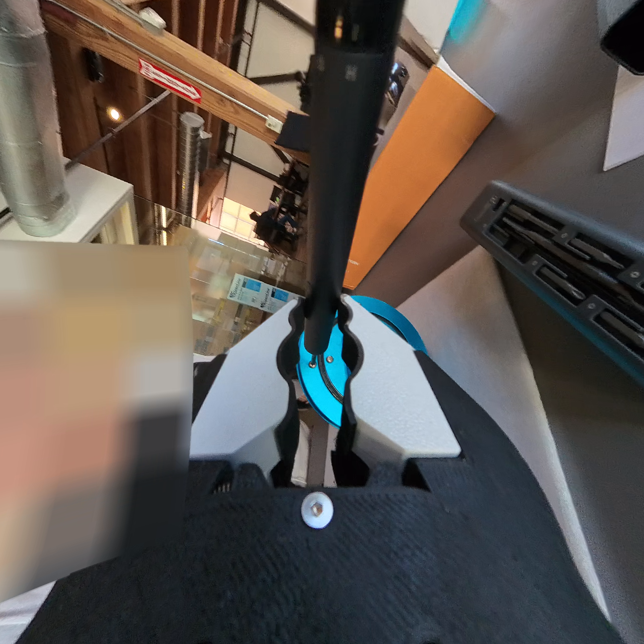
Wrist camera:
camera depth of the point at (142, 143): 4538 mm.
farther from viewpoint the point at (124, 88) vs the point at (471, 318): The point at (124, 88).
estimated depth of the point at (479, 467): 61 mm.
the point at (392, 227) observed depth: 379 mm.
